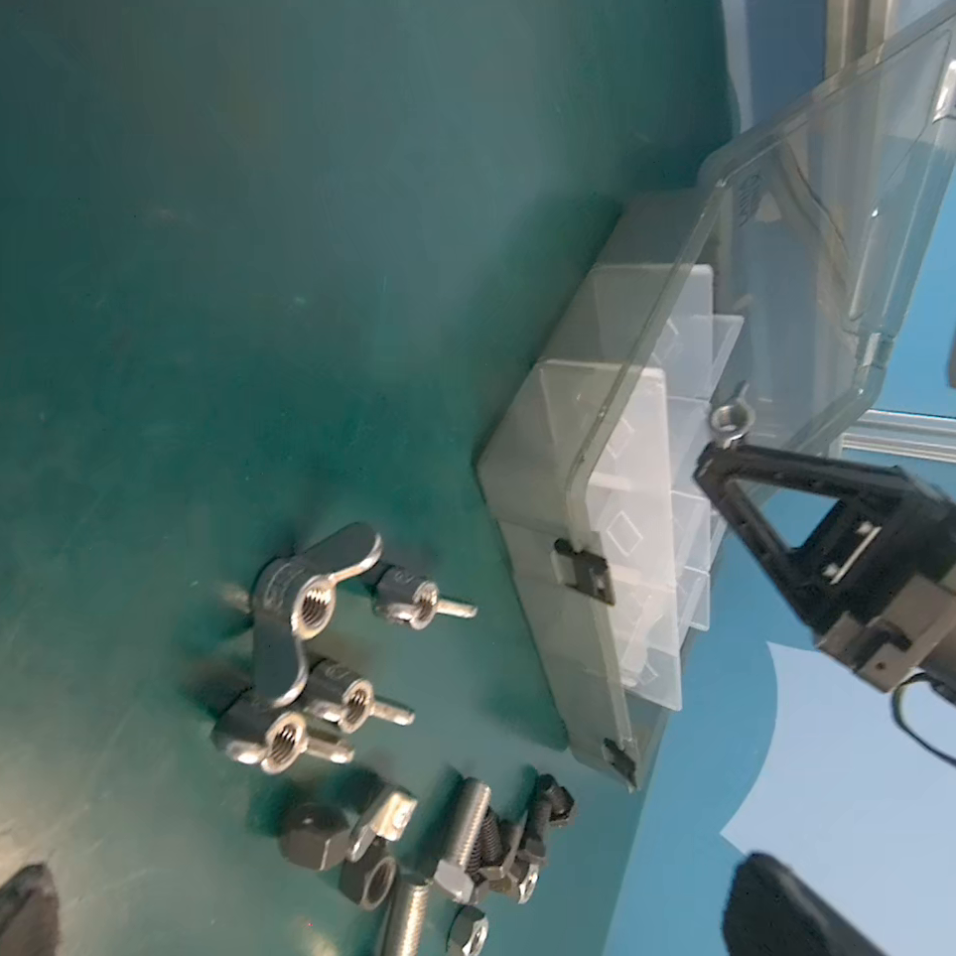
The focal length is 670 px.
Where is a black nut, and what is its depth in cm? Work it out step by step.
Position in the image: (312, 822)
Endpoints: (281, 830), (351, 844)
Span in pixels = √((351 − 281)² + (844 − 830)²) = 71 px
Real span ≈ 2.3 cm
Distance = focal length × real span ÷ span in pixels = 670 × 2.3 ÷ 71 = 21.7 cm
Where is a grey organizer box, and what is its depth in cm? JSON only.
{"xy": [577, 478], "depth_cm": 24.8}
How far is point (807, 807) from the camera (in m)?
0.714
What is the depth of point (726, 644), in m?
0.799
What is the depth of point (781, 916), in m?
0.078
